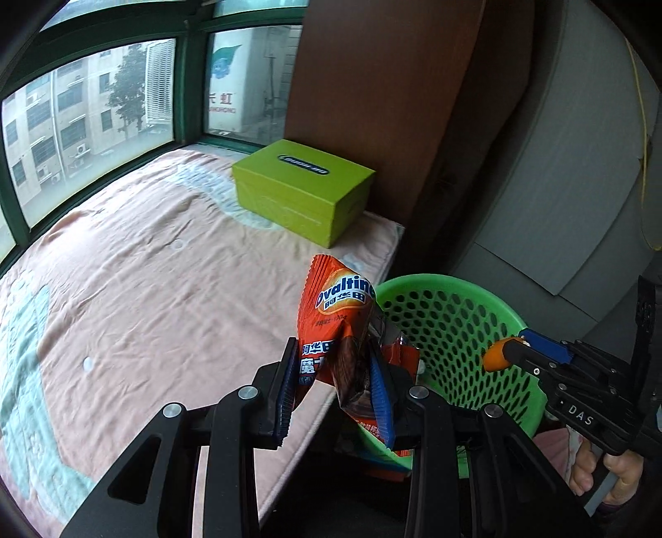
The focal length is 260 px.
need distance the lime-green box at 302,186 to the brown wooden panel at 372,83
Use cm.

approximately 22.5 centimetres

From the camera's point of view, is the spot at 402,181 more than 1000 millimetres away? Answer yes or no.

no

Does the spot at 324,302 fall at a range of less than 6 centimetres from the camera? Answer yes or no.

no

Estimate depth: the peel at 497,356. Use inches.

approximately 7.0 inches

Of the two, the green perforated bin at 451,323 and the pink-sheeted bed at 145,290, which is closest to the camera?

the pink-sheeted bed

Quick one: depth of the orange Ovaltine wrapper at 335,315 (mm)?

approximately 100 millimetres

